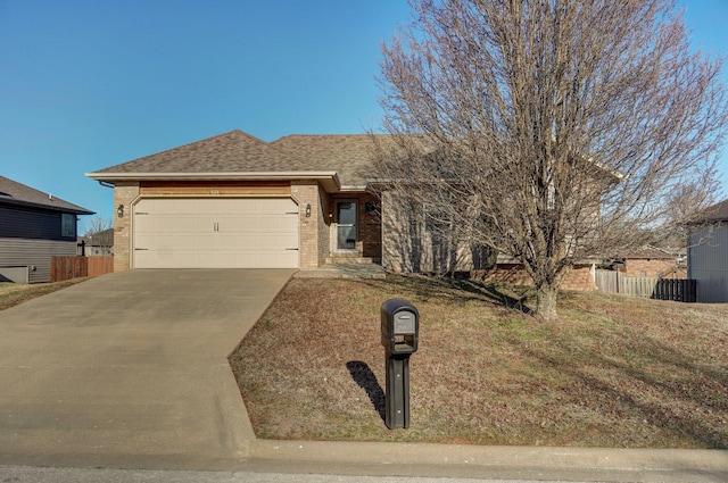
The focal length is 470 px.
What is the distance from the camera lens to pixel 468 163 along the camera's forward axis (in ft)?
25.6

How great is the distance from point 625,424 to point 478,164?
4.37 m

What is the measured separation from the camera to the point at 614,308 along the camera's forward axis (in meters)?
9.38

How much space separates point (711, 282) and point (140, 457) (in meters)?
22.0

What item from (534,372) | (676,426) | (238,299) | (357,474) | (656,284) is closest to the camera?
(357,474)

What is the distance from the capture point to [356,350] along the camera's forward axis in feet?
21.9

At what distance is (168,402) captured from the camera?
5.12 metres

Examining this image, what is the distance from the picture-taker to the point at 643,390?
548cm

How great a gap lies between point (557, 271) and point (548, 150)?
6.94ft

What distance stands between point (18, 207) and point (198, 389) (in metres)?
22.3

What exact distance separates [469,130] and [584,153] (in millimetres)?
1800

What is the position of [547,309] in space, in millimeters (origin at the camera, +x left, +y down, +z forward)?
(-3250, 1207, 8336)

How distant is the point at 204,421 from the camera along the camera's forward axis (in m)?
4.71

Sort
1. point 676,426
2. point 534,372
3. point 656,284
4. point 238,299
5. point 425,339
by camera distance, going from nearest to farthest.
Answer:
point 676,426 → point 534,372 → point 425,339 → point 238,299 → point 656,284

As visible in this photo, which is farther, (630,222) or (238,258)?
(238,258)

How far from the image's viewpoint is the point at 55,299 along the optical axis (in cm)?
934

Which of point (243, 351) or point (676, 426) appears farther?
point (243, 351)

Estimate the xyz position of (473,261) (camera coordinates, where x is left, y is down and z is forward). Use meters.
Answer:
(-3.21, 0.60, 13.76)

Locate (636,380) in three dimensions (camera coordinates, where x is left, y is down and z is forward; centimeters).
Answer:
(-335, 171, 580)

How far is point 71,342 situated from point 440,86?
276 inches

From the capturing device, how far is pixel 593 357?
662cm

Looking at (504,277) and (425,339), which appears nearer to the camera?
(425,339)

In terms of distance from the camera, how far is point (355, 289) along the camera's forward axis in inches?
404
